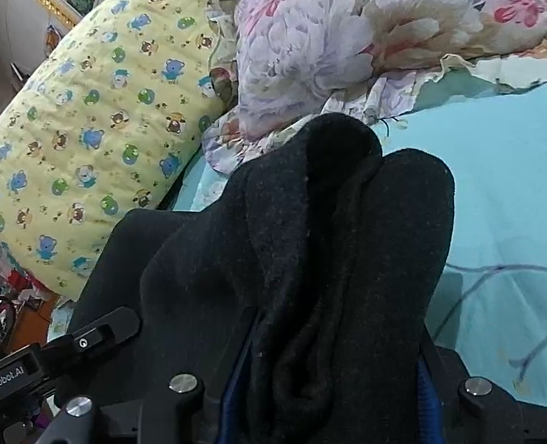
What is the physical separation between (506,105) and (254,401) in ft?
0.77

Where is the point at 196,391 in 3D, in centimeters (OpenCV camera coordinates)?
(-1.9, 3.9, 7.8)

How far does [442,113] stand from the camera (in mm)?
244

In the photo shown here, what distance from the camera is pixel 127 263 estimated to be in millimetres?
238

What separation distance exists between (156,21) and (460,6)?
17.97 inches

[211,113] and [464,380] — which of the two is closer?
[464,380]

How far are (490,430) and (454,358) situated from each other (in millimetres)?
31

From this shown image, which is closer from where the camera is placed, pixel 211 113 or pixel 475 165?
pixel 475 165

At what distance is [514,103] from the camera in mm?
195

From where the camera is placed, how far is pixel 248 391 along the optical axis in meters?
0.09

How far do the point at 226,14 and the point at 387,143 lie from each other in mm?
367

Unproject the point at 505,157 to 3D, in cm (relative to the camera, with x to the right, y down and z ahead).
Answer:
(14.0, -4.0, 18.6)

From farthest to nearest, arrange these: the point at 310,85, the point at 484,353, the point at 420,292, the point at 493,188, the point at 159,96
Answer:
the point at 159,96 → the point at 310,85 → the point at 493,188 → the point at 484,353 → the point at 420,292

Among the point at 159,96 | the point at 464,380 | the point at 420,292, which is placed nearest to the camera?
the point at 464,380

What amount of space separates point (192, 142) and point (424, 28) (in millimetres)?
357

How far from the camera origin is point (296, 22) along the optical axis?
340 mm

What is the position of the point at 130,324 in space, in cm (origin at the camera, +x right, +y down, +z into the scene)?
(-9.2, 6.3, 21.1)

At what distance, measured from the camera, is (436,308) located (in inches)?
7.01

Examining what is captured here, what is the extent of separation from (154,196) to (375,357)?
470 mm

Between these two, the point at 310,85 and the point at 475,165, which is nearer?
the point at 475,165

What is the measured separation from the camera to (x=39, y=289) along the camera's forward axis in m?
0.51

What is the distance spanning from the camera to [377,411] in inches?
3.31

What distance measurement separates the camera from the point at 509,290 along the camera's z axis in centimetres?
14.9
